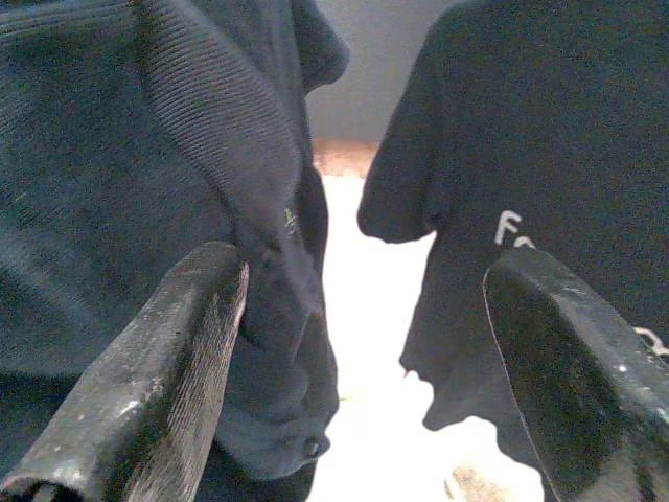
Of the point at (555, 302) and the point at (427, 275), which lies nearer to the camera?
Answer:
the point at (555, 302)
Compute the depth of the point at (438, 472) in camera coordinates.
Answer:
73.9 cm
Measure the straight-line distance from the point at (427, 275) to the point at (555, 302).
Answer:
47.2 cm
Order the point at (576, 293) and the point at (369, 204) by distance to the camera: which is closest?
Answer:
the point at (576, 293)
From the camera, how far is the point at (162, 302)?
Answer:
7.1 cm
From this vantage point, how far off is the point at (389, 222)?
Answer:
49.8 cm
